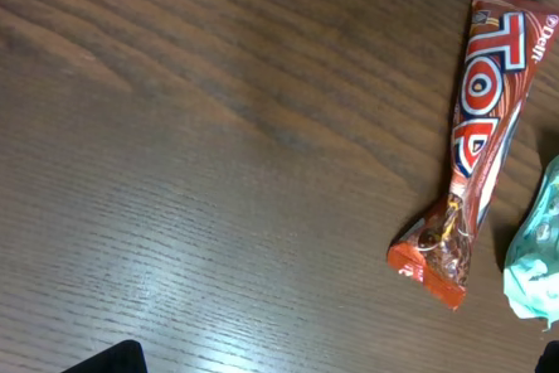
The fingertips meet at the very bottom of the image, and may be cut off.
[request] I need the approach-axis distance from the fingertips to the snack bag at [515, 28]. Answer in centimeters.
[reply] 16.6 centimeters
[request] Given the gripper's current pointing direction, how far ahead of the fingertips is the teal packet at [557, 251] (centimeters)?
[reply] 13.9 centimeters
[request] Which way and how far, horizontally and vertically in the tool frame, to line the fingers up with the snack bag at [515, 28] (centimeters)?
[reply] 9.3 centimeters right and 6.8 centimeters up
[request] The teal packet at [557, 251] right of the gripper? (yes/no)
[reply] Yes
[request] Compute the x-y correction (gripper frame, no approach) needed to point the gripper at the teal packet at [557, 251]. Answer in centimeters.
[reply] 12.9 centimeters right and 5.2 centimeters down
